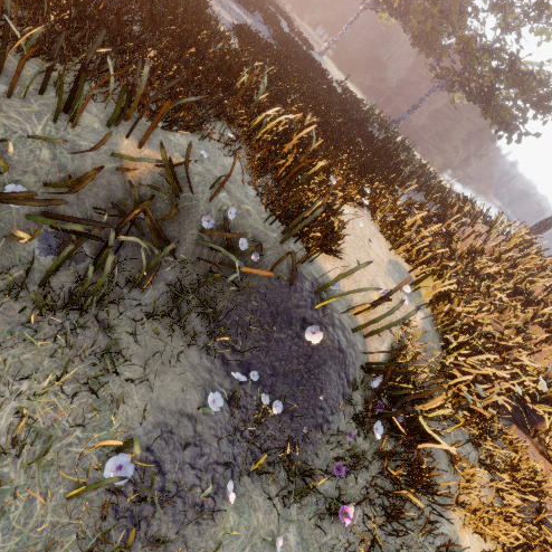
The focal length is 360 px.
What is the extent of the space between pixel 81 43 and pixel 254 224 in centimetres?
381

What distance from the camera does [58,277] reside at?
4.36 metres

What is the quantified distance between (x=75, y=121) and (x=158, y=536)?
4590mm

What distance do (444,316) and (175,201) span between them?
277 inches

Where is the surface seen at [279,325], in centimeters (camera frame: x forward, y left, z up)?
(559, -6, -75)

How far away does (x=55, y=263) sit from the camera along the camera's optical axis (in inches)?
152

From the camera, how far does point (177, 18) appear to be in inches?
362

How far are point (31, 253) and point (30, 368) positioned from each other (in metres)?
1.45

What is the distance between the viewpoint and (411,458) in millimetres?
6447

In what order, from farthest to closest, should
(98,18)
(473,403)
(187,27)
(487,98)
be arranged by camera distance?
(487,98), (187,27), (473,403), (98,18)

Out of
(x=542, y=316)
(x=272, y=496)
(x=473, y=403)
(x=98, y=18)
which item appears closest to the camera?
(x=272, y=496)

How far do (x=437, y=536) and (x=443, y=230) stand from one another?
11.5 meters

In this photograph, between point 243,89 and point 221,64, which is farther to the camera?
point 221,64

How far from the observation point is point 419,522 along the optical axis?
5.66 metres

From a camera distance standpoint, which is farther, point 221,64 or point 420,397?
point 221,64

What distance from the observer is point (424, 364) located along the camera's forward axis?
7.71m

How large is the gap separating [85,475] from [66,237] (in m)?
2.61

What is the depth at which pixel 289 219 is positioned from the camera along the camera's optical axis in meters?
7.02

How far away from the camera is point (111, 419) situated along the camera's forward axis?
3829mm

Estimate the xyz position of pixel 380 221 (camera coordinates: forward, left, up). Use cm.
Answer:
(1080, -315, 167)

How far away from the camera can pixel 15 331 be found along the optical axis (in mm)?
3671

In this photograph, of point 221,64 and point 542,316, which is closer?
point 221,64

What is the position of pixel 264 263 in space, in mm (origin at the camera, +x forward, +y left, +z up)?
(5923, 199, 231)
